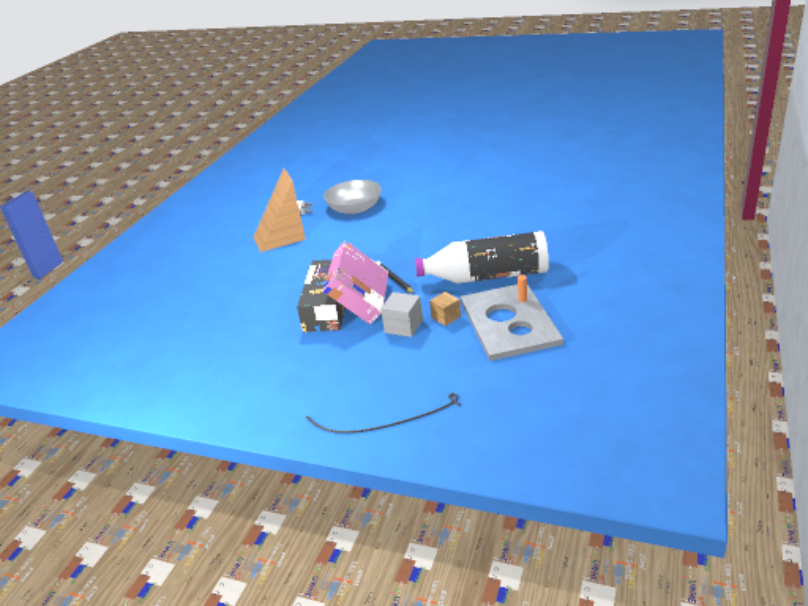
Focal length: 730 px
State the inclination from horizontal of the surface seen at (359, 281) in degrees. About 46°.
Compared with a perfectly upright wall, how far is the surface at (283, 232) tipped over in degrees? About 0°.
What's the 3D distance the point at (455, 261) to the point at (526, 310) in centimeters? About 14.1 cm.
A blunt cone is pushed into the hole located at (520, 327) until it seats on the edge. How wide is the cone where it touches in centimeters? About 3.5 cm.
